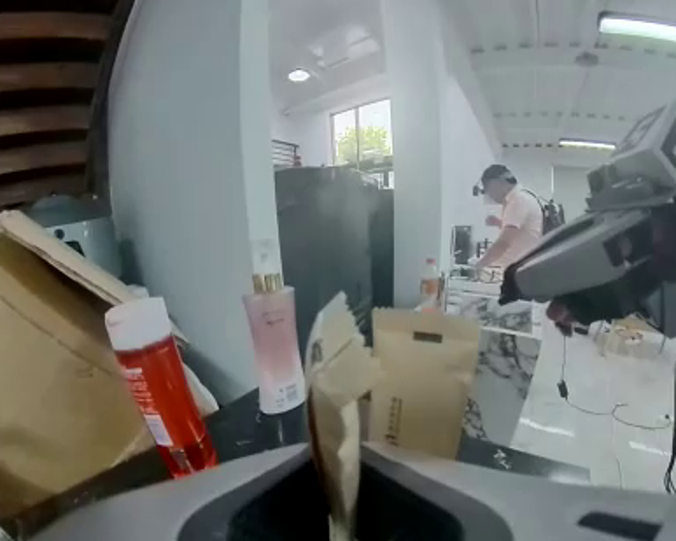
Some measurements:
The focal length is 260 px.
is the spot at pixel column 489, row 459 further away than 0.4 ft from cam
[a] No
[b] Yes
b

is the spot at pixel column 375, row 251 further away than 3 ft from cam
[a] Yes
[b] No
a

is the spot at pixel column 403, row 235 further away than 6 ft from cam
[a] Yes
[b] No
b

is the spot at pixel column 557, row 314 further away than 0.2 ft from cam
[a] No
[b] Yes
b

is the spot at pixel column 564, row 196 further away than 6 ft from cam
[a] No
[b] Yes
b

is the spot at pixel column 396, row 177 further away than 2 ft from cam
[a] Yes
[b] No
a

